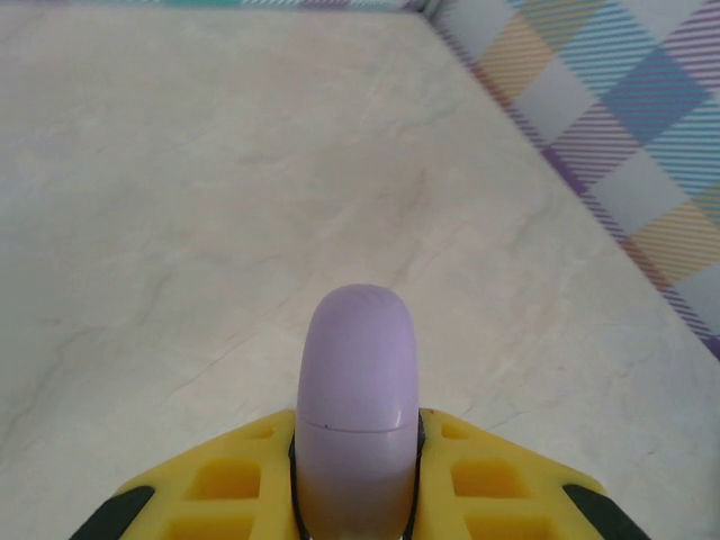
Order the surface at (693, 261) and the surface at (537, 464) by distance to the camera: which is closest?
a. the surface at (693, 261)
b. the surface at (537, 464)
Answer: b
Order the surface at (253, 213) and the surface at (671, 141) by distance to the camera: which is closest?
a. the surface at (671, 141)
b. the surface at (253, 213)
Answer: b
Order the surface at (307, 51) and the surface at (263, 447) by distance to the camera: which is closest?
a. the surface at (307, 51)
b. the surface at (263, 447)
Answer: b
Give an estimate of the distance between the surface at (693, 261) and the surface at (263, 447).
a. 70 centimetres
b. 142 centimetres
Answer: a
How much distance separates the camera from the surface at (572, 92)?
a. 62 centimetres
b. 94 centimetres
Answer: a
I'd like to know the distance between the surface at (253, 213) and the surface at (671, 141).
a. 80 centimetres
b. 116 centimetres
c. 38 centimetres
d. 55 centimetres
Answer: d
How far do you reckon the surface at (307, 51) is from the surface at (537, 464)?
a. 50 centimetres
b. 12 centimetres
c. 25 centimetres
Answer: a
